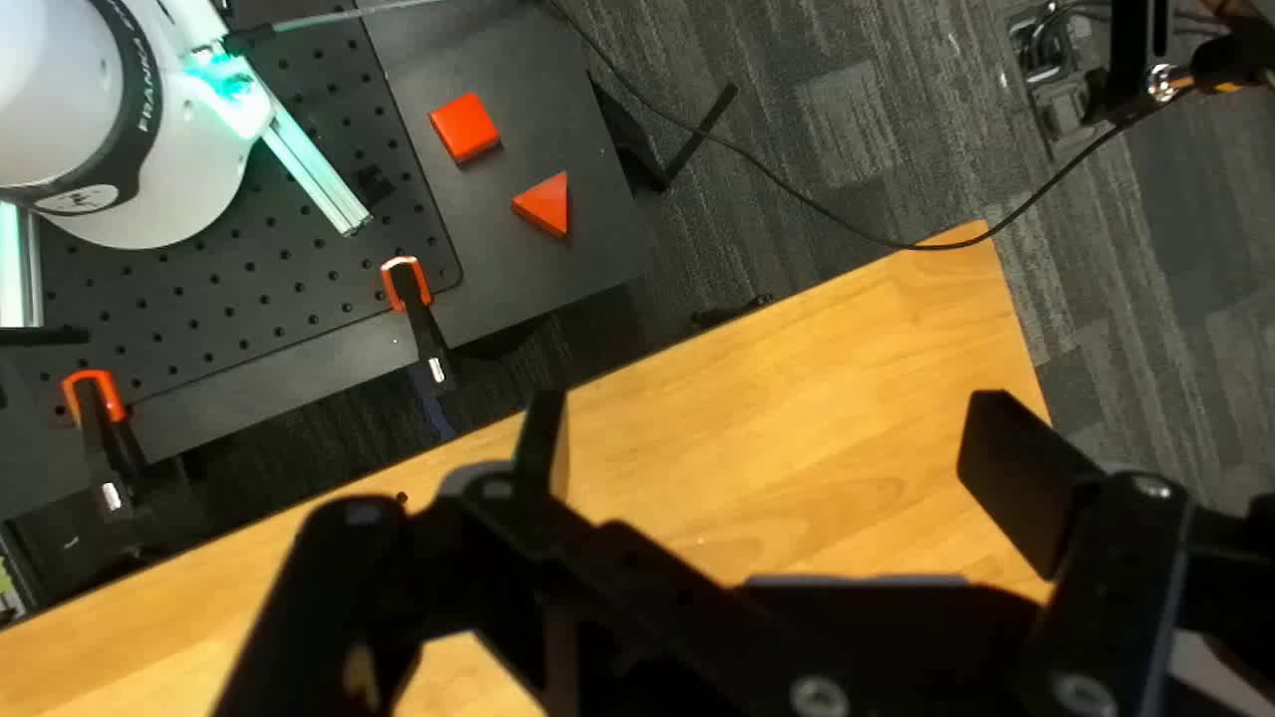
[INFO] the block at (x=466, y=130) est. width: 0.04 metres
